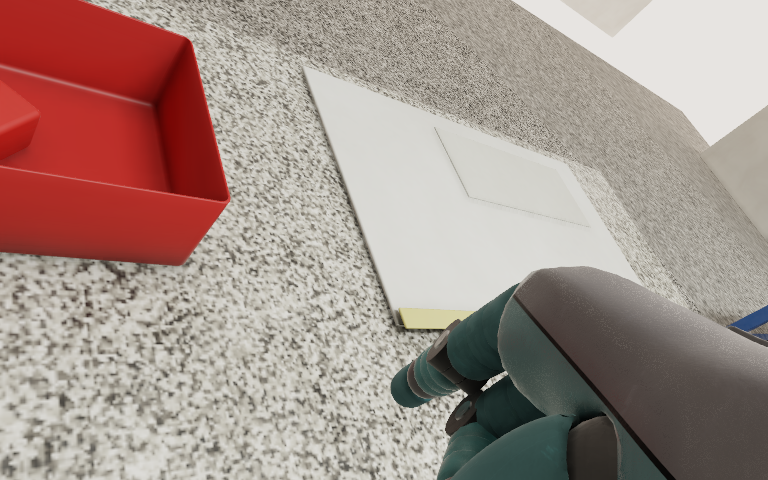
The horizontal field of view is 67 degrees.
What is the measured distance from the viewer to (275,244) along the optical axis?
0.705 m

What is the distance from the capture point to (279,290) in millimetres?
665

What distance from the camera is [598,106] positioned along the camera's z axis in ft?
20.291

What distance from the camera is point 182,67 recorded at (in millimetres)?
659

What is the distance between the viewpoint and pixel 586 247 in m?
1.287

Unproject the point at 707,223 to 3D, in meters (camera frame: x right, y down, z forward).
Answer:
(3.401, -0.173, 6.101)

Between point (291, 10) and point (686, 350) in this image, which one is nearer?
point (686, 350)

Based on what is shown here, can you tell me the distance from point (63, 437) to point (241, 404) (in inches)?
6.06

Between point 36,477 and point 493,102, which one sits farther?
point 493,102

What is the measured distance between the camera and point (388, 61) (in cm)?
344.3

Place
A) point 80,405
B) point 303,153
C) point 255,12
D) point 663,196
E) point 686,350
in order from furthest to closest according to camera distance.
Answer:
point 663,196 > point 255,12 > point 303,153 > point 80,405 > point 686,350

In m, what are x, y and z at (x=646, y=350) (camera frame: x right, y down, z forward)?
(0.037, 0.015, 0.081)

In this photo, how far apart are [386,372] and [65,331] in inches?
13.75

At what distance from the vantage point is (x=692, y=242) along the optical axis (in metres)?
5.278

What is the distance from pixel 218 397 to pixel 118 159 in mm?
284

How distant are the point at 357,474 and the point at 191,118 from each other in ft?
1.348

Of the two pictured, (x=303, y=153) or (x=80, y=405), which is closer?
(x=80, y=405)

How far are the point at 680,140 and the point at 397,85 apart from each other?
6.287m

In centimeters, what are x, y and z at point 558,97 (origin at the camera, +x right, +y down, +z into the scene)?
(161.7, -132.1, 537.9)

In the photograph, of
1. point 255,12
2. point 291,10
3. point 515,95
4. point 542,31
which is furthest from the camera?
point 542,31

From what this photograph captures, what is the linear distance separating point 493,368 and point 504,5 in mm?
6749

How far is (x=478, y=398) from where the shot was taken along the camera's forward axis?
162 millimetres

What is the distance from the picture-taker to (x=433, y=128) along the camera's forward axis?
45.67 inches
